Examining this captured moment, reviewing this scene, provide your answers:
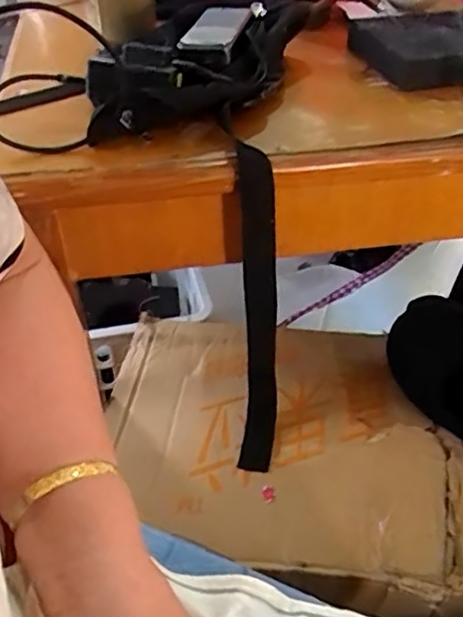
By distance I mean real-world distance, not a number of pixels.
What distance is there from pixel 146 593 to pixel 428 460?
0.389 m

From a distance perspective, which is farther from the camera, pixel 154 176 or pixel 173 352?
pixel 173 352

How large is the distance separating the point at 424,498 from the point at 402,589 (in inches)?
3.27

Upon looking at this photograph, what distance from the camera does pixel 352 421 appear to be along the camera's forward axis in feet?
2.091

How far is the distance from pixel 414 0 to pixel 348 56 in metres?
0.100

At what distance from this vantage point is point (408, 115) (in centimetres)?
56.9

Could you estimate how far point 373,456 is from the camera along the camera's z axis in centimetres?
60.4

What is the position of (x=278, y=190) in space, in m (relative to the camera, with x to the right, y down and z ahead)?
(0.041, -0.103, 0.538)

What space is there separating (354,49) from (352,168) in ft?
0.835

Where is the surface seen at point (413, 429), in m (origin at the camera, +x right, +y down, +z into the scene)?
(0.185, 0.123, 0.620)

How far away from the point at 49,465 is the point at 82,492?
0.075ft

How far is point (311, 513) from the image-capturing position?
0.574 metres

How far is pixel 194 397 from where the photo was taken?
685mm

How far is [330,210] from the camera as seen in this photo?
56.6 centimetres

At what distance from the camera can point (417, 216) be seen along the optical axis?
1.902ft

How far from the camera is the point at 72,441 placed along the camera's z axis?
0.322m

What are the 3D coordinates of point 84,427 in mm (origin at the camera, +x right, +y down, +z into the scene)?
(-78, 63, 329)

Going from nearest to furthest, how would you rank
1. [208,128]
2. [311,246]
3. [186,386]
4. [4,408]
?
[4,408] → [208,128] → [311,246] → [186,386]

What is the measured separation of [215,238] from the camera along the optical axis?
57.1cm

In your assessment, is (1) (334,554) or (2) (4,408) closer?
(2) (4,408)

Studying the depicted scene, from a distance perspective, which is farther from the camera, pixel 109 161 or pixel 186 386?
pixel 186 386

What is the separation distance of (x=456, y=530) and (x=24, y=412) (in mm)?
421

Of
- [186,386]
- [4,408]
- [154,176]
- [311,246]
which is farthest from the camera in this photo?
[186,386]
